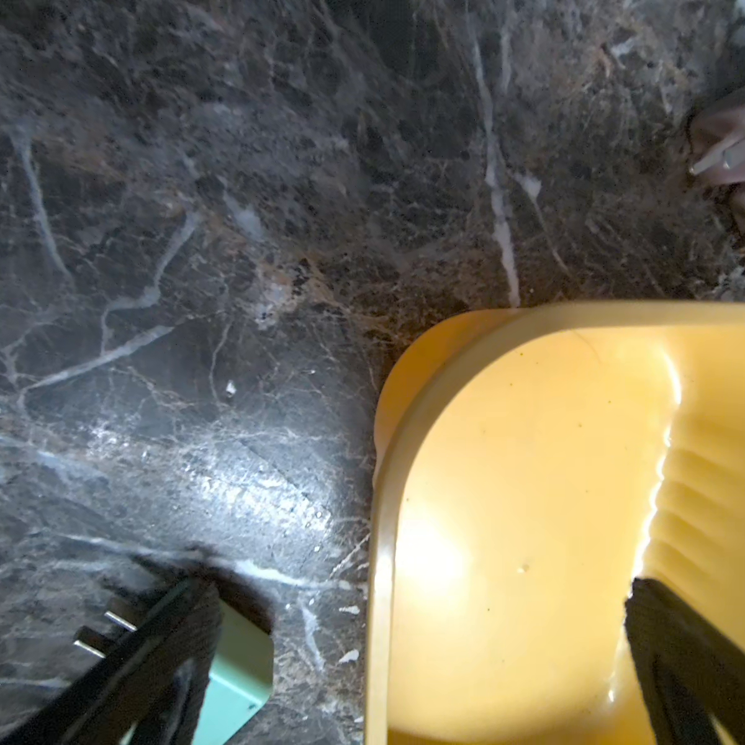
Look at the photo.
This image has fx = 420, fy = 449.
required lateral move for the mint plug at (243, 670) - left
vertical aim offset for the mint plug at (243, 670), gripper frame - 7 centimetres down
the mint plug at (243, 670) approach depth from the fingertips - 2 centimetres
